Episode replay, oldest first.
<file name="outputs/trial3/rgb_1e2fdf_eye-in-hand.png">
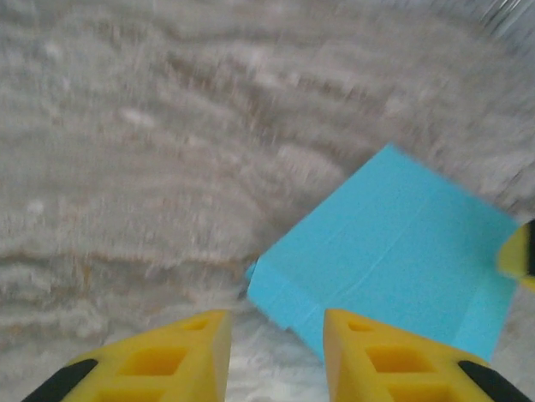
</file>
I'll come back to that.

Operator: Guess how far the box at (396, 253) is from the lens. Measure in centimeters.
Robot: 25.0
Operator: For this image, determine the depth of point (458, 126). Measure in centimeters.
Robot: 44.9
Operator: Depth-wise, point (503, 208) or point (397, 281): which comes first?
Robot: point (397, 281)
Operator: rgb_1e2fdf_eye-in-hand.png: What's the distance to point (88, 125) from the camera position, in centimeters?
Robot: 29.3
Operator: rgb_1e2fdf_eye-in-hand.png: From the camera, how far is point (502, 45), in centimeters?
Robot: 62.6
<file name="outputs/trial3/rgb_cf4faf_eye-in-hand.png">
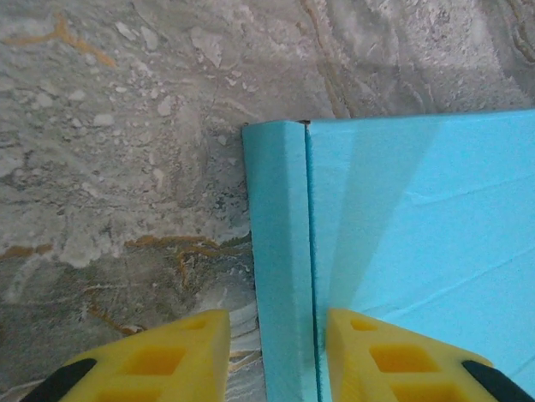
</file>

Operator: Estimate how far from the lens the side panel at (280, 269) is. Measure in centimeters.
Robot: 9.2
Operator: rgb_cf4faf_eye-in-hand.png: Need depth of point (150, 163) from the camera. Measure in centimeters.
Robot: 9.0
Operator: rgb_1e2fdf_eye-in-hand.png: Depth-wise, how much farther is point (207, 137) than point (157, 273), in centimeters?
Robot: 7.5
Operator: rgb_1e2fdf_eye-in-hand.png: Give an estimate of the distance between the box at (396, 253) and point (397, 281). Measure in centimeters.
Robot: 2.5
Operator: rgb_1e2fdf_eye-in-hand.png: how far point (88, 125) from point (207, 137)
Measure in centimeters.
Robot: 10.3
